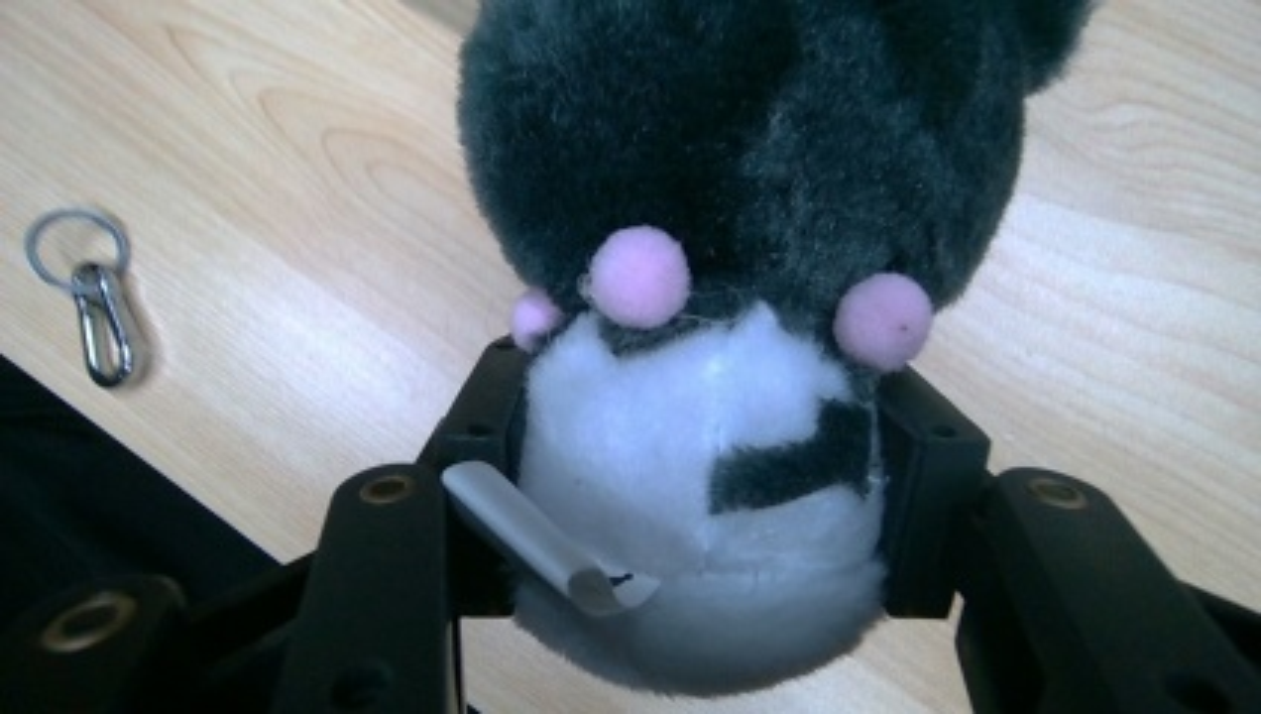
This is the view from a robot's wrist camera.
[request] Scanning the picture right to left like Arabic text, which would you reach first, the plush toy or the carabiner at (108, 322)?
a) the plush toy
b) the carabiner
[reply] a)
[request] Which sits closer to the frame's left border: the plush toy or the carabiner?
a) the plush toy
b) the carabiner
[reply] b)
[request] Moving the carabiner and the plush toy only sideways so that one eclipses the other as seen from the camera, which does the eclipsing, the carabiner or the plush toy?
a) the carabiner
b) the plush toy
[reply] b)
